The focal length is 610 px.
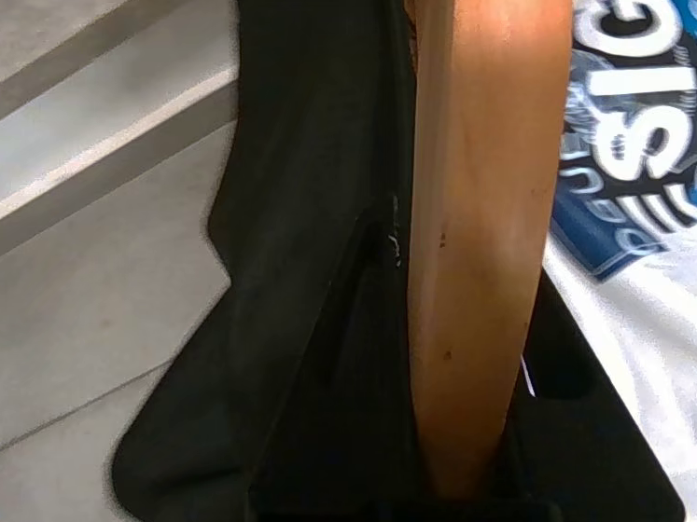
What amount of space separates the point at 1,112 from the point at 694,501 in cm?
62.5

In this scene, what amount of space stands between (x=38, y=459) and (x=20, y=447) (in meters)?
0.032

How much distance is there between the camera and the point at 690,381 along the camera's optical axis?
281mm

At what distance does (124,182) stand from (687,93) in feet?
2.279

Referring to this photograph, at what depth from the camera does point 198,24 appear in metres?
0.602

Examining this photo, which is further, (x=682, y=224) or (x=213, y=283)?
(x=213, y=283)

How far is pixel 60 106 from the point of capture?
64.9 cm

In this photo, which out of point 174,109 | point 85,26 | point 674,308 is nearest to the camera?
point 674,308

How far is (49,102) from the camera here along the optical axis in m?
0.638

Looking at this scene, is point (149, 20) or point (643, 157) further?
point (149, 20)

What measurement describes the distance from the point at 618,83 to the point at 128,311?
68.7 cm

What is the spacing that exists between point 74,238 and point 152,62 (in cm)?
32.0

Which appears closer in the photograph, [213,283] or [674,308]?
[674,308]

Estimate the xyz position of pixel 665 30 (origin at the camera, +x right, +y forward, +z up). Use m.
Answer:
(0.161, 0.298, 0.117)

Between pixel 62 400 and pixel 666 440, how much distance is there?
76.1cm

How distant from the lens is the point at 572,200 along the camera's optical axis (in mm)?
290

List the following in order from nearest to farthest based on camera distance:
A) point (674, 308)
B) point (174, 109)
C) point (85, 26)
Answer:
point (674, 308) < point (85, 26) < point (174, 109)

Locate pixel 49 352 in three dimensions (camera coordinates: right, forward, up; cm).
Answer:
(-39.9, 83.9, -12.2)

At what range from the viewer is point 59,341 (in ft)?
2.747

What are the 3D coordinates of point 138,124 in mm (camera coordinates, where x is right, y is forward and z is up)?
(-246, 724, 162)

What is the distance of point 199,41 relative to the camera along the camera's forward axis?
0.631 meters

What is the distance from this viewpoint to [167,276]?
80.8 centimetres

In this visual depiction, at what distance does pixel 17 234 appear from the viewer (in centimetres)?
81.5
